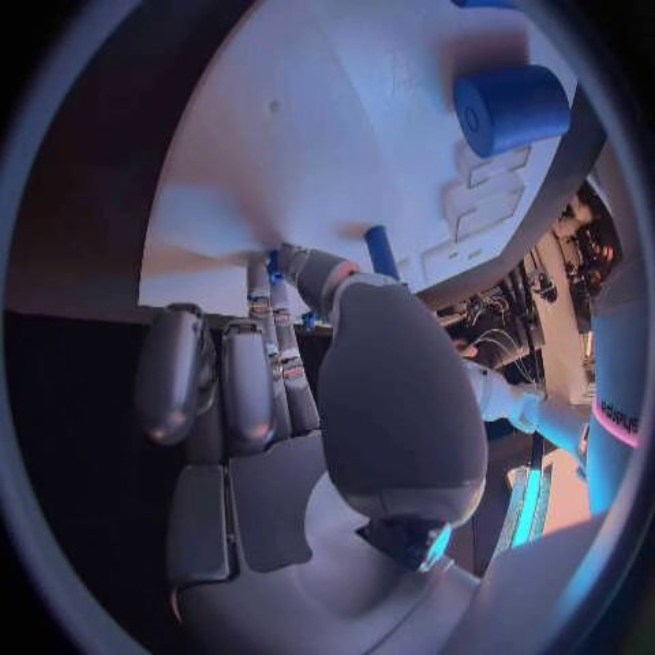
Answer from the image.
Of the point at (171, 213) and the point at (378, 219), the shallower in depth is the point at (171, 213).
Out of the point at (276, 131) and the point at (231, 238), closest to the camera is the point at (276, 131).
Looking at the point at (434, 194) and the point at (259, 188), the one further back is the point at (434, 194).
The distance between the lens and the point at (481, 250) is 20.5 cm.
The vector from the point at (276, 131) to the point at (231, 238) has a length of 6.5 cm.
